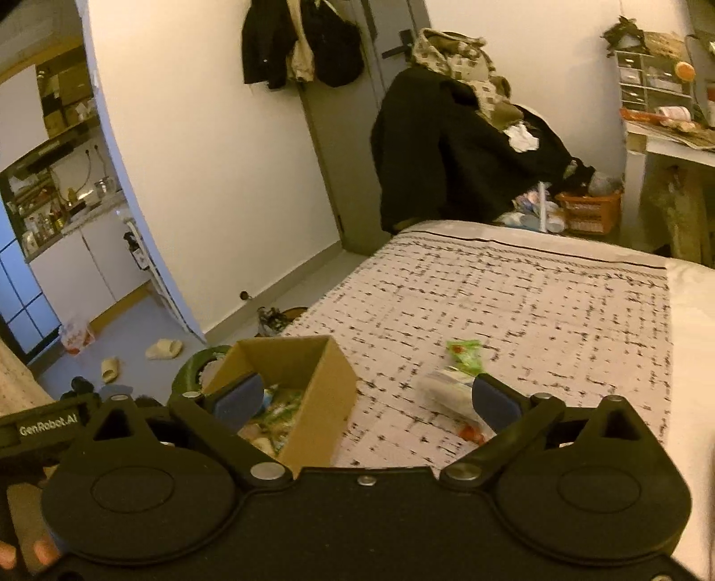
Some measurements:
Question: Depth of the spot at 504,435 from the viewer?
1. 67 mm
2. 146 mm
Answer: 1

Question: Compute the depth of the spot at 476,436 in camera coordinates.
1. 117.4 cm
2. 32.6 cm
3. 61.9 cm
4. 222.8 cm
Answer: 2

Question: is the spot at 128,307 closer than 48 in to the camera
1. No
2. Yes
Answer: 1

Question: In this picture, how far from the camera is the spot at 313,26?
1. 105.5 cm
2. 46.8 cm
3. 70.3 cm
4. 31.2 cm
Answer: 1

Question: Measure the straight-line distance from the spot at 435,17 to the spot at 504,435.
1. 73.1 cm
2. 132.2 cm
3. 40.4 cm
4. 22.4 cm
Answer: 2

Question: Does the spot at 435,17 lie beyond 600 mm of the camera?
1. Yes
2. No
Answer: 1

